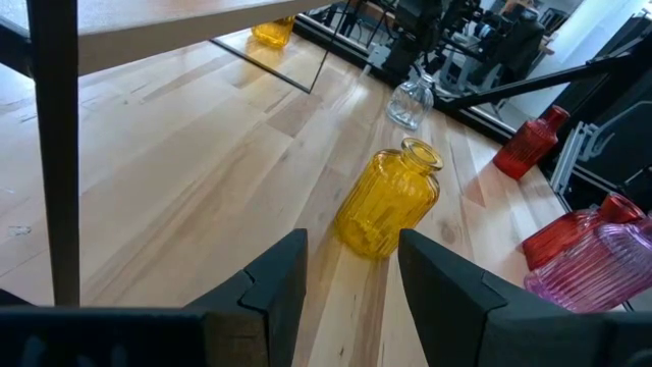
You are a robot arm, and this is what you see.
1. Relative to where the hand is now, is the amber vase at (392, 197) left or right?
Right.
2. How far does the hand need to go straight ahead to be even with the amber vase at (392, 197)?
About 13.5 centimeters.
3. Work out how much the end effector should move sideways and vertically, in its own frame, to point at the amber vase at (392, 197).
3.8 centimeters to the right, 3.8 centimeters down.
